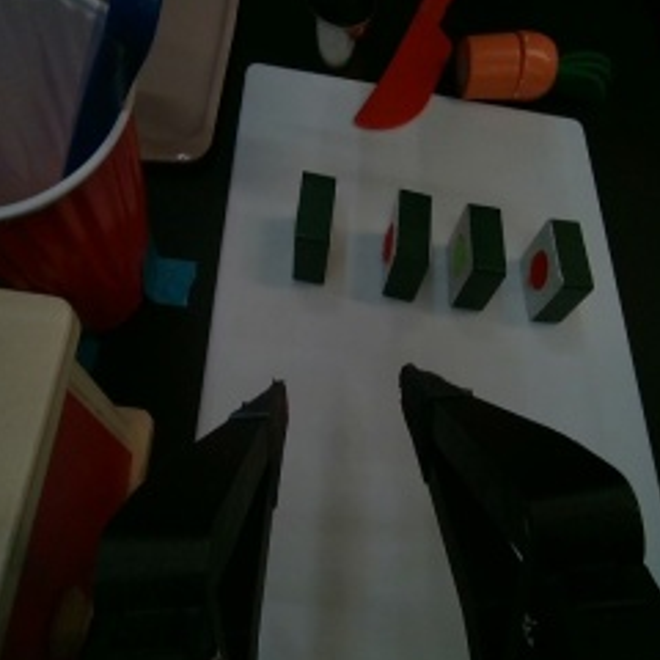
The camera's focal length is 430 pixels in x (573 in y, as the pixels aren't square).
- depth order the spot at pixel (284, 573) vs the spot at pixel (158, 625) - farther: the spot at pixel (284, 573)
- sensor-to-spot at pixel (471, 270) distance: 0.230 metres
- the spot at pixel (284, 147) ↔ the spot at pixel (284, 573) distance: 0.196 metres
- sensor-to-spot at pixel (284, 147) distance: 0.282 metres
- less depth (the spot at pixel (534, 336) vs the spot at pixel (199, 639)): the spot at pixel (199, 639)
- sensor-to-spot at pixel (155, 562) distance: 0.070 metres
